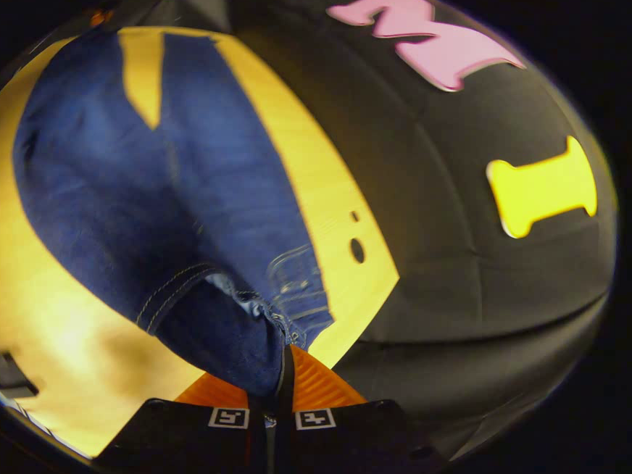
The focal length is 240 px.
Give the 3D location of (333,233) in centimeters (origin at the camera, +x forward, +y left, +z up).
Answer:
(46.5, -3.5, 0.7)

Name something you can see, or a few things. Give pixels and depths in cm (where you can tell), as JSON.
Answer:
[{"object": "black booth wall", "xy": [456, 269], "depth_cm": 44.9}, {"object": "jeans", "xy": [143, 196]}]

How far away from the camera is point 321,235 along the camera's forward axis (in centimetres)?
43.8

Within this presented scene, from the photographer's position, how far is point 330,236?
1.503 feet

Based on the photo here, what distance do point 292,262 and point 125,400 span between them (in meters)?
0.32

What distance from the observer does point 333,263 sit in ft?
1.45

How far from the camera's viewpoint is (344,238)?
0.49 metres

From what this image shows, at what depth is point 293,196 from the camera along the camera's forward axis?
399mm

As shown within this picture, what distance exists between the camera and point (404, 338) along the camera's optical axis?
0.65 meters

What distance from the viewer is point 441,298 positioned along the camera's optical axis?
0.50 metres

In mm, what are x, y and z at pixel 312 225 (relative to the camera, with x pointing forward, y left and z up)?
(424, 7, 23)

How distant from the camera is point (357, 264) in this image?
0.50m

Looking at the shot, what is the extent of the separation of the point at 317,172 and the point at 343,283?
26.9cm
